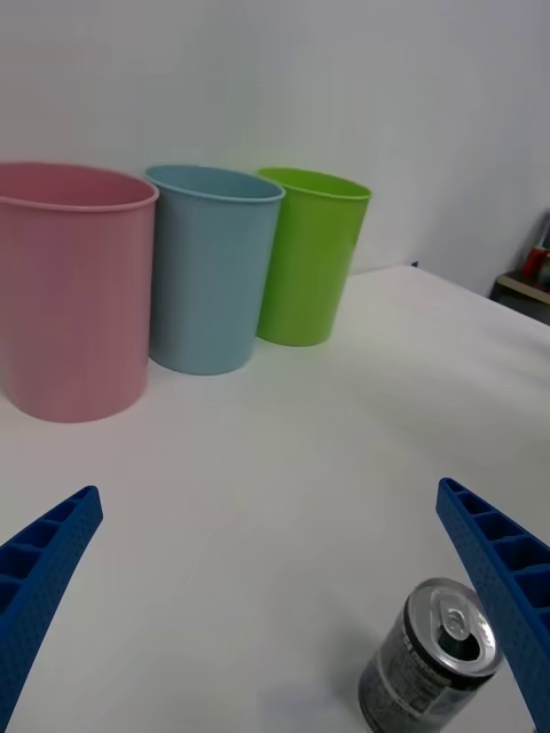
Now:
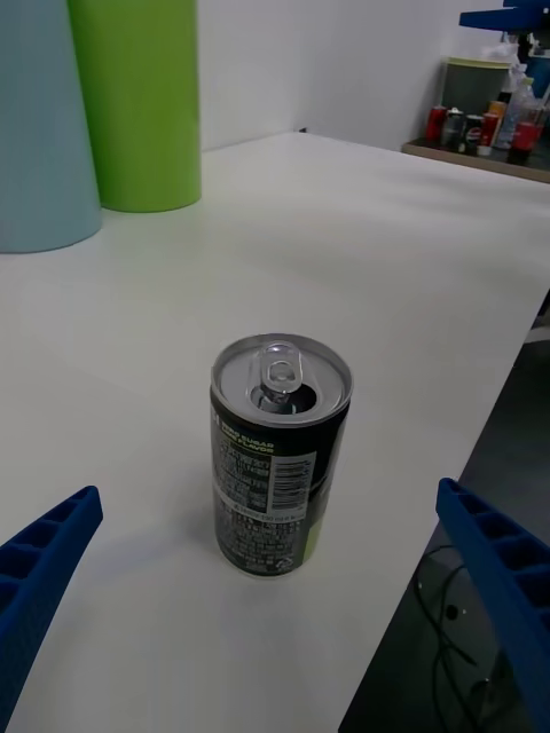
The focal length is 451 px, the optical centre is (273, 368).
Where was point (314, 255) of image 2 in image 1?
[428, 422]
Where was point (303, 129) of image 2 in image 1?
[415, 263]
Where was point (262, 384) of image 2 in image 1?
[442, 625]
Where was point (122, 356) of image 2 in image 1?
[278, 502]
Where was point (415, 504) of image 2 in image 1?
[513, 713]
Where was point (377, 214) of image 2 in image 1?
[482, 382]
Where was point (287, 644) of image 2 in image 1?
out of view
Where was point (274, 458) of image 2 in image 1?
[446, 688]
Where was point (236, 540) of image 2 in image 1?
[386, 718]
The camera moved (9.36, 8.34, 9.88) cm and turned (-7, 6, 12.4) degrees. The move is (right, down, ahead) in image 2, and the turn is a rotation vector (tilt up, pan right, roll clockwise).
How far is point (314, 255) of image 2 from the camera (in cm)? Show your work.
In image 1: (428, 422)
Lens distortion: small
With the camera's turn undone = (428, 422) rotated by (7, -6, -12.4) degrees = (379, 338)
Disparity in y = 338 - 255 = 83 px
Pixels from centre = 338 - 368 = -30 px
Depth = (focal length · move down - pixels from centre · move ahead) / disparity = (451 · 8.34 - (-30) · 9.88) / 83 = (3761.34 - (-296.4)) / 83 = 4057.74 / 83 = 48.9 cm
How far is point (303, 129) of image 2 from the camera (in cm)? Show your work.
In image 1: (415, 263)
Lens distortion: small
With the camera's turn undone = (415, 263) rotated by (7, -6, -12.4) degrees = (338, 183)
Disparity in y = 183 - 129 = 54 px
Pixels from centre = 183 - 368 = -185 px
Depth = (focal length · move down - pixels from centre · move ahead) / disparity = (451 · 8.34 - (-185) · 9.88) / 54 = (3761.34 - (-1827.8)) / 54 = 5589.14 / 54 = 103.5 cm
